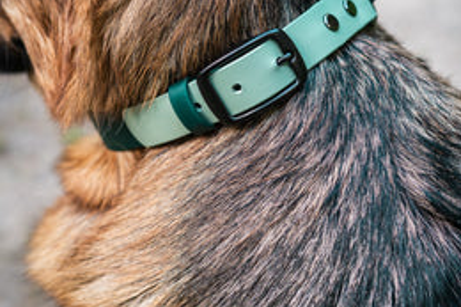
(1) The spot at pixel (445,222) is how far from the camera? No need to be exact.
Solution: Around 509 mm
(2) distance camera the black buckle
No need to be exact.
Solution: Around 496 mm
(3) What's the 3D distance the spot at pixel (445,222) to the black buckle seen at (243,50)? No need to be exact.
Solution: Around 124 mm
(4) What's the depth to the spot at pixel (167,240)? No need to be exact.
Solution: Around 527 mm
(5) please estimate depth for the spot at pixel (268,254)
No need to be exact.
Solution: Around 507 mm
